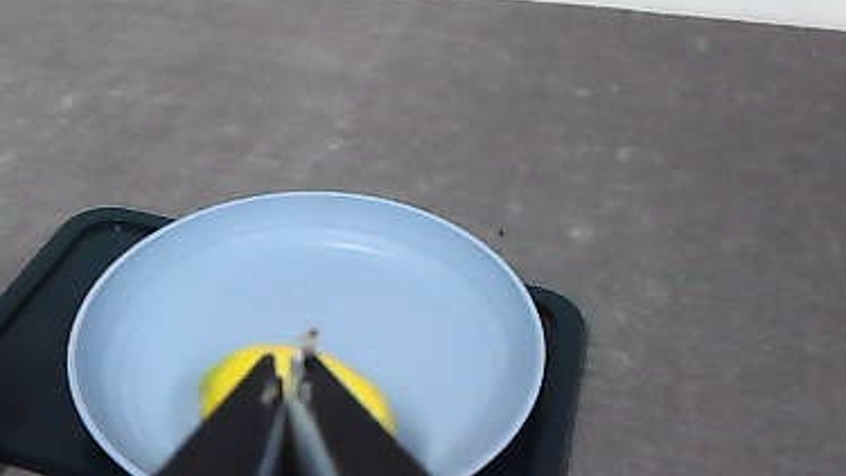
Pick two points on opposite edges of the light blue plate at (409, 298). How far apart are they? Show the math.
Real size ~ 19.7 cm
Opposite edges: (73, 332), (542, 342)
Apparent size = sqrt((542 - 73)**2 + (342 - 332)**2) = 469 px
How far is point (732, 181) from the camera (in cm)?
56.3
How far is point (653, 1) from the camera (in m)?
0.738
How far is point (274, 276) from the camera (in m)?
0.487
